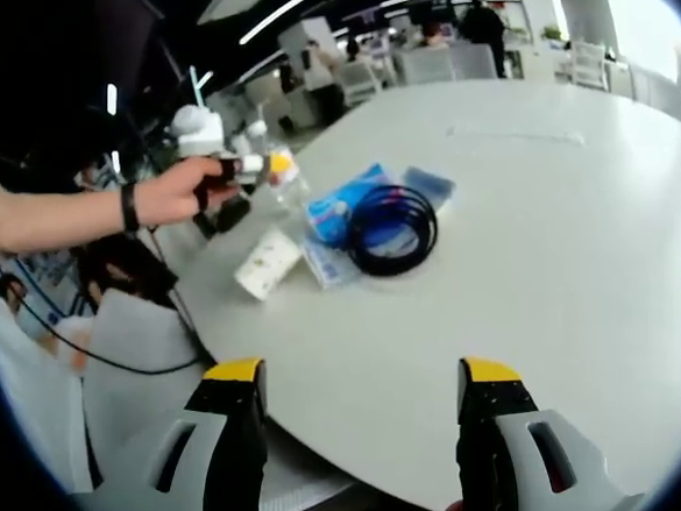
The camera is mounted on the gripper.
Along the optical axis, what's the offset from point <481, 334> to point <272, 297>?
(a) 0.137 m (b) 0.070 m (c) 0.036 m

(a)

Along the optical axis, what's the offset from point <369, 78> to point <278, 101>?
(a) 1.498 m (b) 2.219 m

(a)

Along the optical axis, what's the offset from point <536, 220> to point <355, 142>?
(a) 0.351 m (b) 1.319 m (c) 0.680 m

(a)

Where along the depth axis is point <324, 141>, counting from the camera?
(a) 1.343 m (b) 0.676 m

(b)

